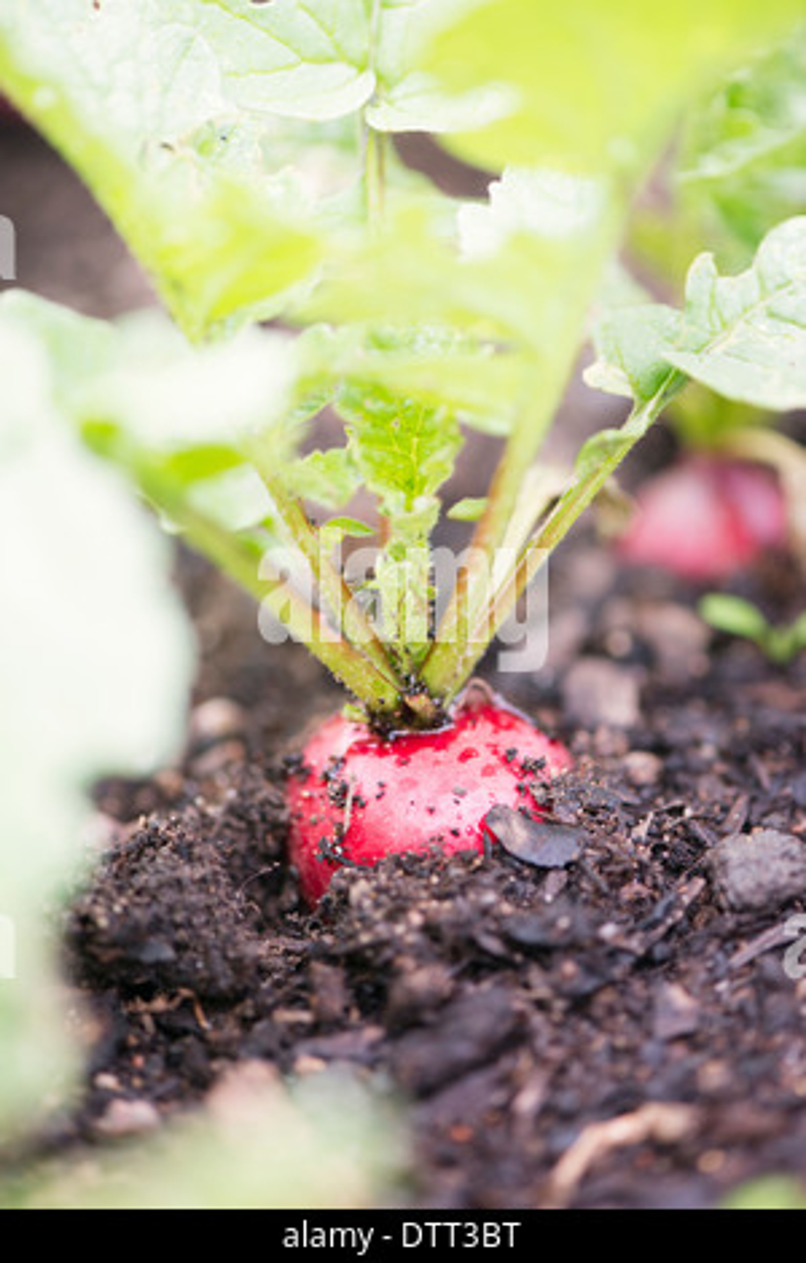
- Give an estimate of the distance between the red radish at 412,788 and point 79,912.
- 38mm
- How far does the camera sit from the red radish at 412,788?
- 195mm
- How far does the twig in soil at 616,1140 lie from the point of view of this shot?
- 162mm
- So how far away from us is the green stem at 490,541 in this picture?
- 193mm
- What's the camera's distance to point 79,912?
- 183mm
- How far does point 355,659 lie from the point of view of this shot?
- 198mm
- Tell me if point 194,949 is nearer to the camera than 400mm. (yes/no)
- Yes
